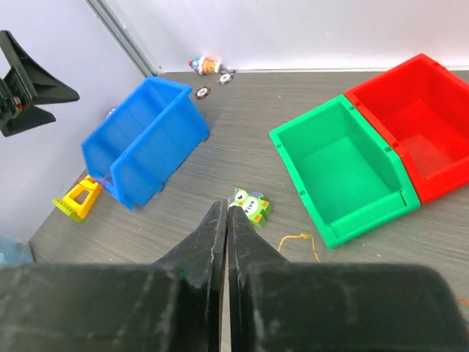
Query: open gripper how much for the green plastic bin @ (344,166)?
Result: Best guess: 11.9 centimeters.
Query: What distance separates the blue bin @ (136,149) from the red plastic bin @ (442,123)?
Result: Roughly 47.5 centimeters.
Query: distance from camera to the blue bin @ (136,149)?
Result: Maybe 56.4 centimeters.
